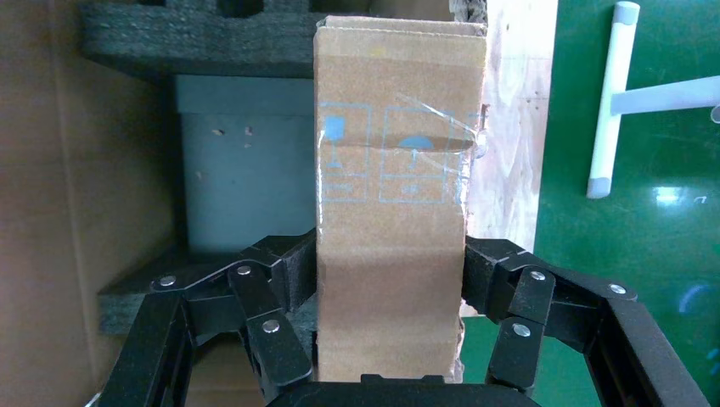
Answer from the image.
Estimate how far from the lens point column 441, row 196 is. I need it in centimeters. I'd say 12.4 cm.
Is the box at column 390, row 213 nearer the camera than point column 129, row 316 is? Yes.
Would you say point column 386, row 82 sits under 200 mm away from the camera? Yes.
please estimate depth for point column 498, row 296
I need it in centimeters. About 11.8 cm.
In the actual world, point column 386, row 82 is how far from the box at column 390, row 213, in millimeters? Roughly 42 mm in a straight line.
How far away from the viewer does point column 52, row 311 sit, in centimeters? 29.5 cm, roughly.
